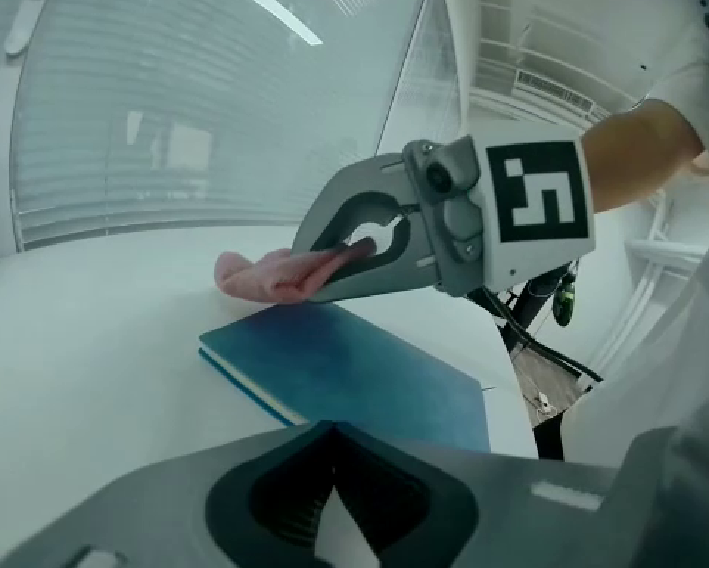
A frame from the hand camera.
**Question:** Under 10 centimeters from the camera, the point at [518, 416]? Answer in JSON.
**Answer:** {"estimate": false}

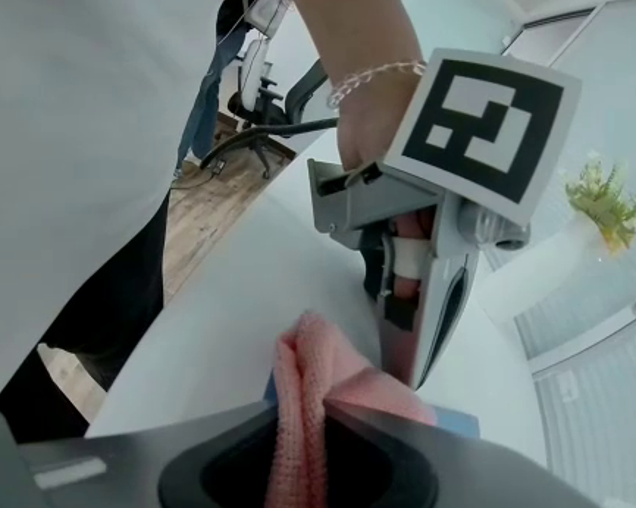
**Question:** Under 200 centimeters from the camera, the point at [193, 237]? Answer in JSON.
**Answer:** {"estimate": true}

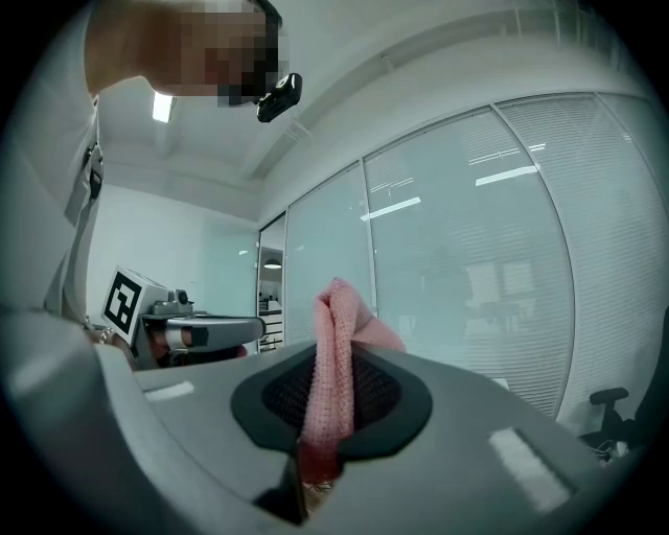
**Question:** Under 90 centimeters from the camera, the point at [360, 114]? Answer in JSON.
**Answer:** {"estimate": false}

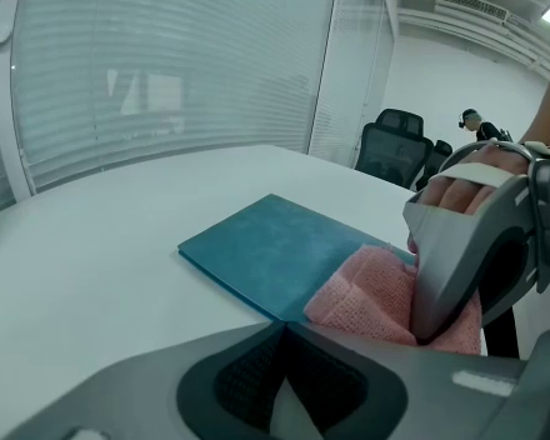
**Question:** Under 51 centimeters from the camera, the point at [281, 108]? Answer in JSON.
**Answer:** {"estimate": false}

